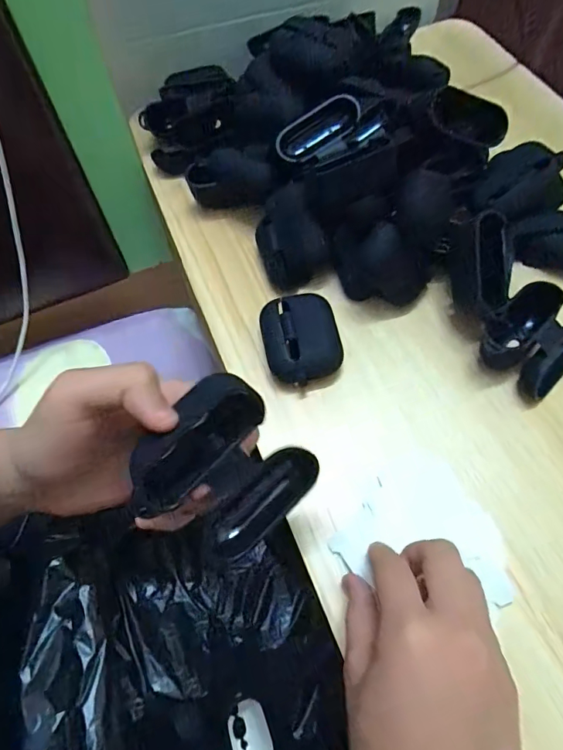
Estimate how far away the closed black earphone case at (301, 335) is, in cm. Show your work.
Edge pixels: (286, 295), (311, 384)
Real size: about 6.5 cm
Size in the image = sqrt((311 - 286)^2 + (384 - 295)^2) = 92 px
Focal length: about 460 px
Distance = focal length * real size / size in the image = 460 * 6.5 / 92 = 32.5 cm
